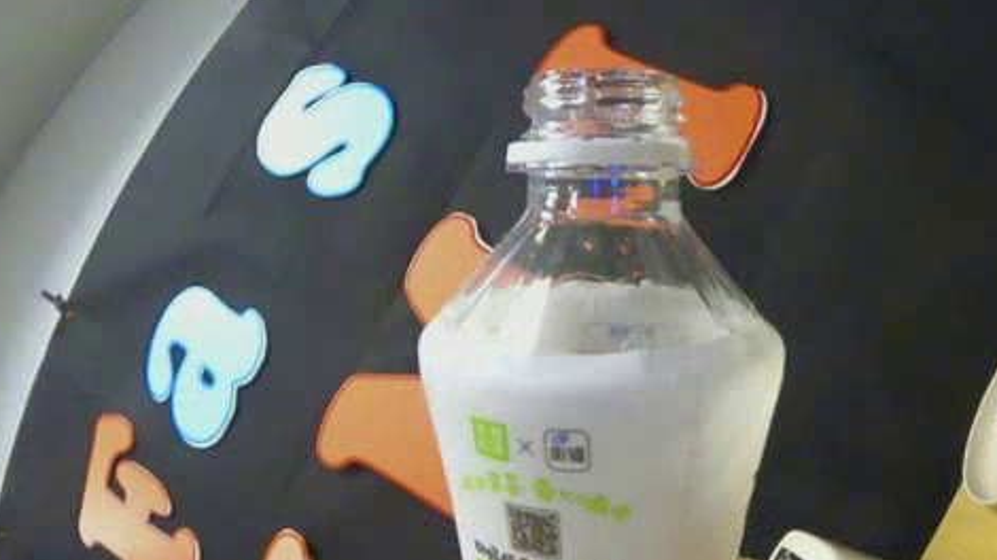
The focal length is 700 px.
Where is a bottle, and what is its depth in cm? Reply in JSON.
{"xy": [601, 353], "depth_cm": 9.1}
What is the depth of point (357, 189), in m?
0.877
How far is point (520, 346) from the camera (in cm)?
9.3
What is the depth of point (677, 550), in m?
0.100
